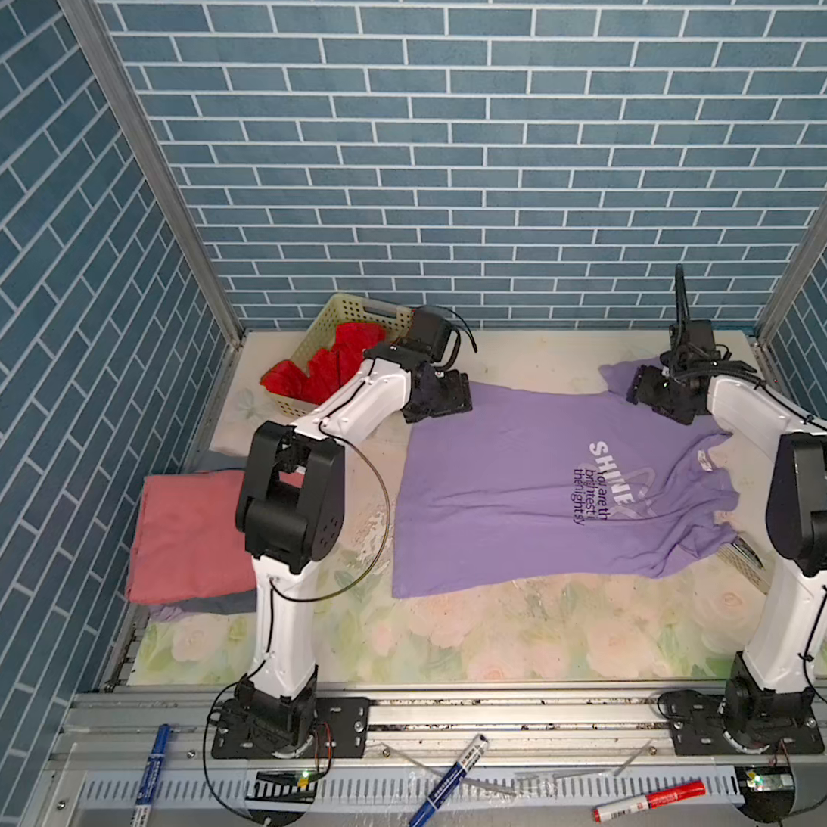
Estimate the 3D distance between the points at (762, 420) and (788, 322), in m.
0.707
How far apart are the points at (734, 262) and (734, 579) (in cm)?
62.6
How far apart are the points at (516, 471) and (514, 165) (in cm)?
54.4
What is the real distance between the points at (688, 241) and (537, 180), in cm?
33.7
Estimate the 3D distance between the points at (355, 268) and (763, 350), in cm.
93.2
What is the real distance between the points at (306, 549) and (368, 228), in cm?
70.9
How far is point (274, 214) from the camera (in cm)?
105.6
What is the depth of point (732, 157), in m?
0.968
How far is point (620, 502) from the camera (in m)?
0.972
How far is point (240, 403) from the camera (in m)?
1.119
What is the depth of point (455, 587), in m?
0.871
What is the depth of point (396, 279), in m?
1.173
